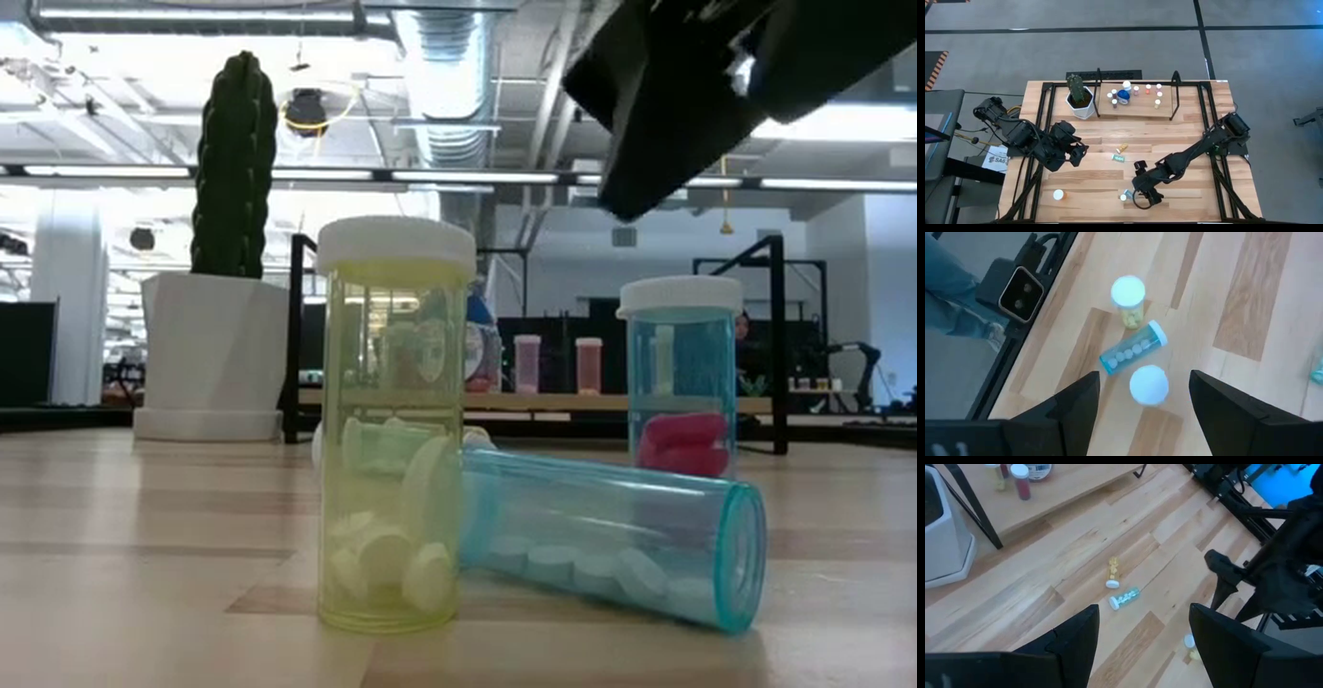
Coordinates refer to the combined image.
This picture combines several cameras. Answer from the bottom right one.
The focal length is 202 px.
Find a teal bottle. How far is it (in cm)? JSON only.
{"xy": [1124, 598], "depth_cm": 41.3}
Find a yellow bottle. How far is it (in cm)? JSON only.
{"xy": [1113, 573], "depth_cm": 42.9}
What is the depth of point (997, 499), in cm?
36.3
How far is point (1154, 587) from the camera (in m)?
0.454
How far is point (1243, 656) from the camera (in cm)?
6.3
